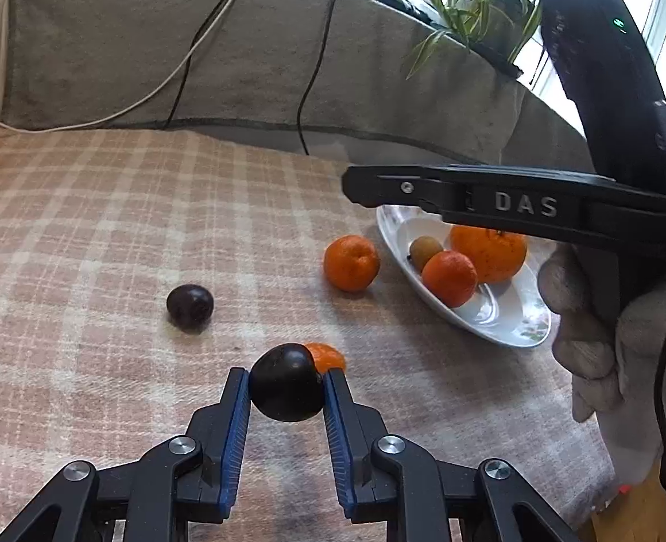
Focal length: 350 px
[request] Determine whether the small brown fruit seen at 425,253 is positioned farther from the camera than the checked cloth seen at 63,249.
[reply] Yes.
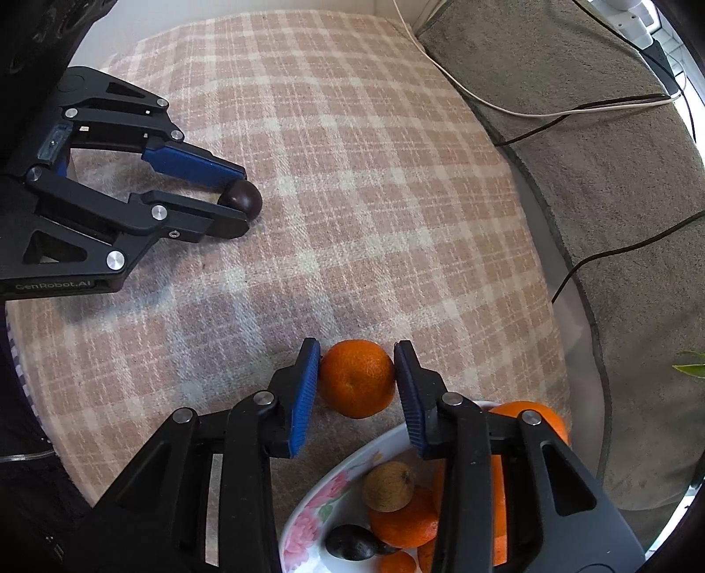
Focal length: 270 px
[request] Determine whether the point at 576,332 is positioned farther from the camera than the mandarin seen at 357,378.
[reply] Yes.
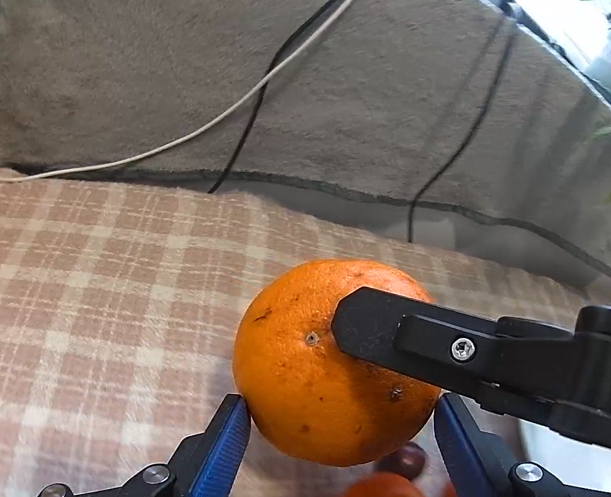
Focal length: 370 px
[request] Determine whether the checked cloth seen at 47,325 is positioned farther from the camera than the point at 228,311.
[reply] No.
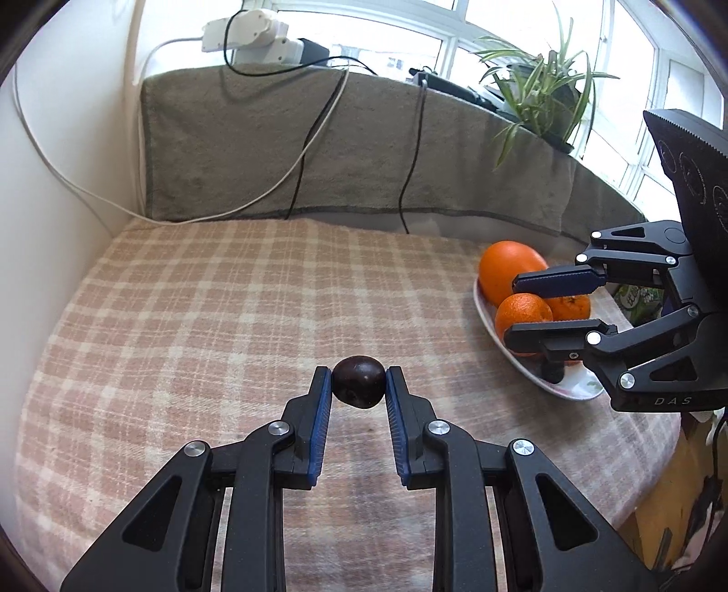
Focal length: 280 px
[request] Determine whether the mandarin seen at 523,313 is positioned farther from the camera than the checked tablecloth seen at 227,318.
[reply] No.
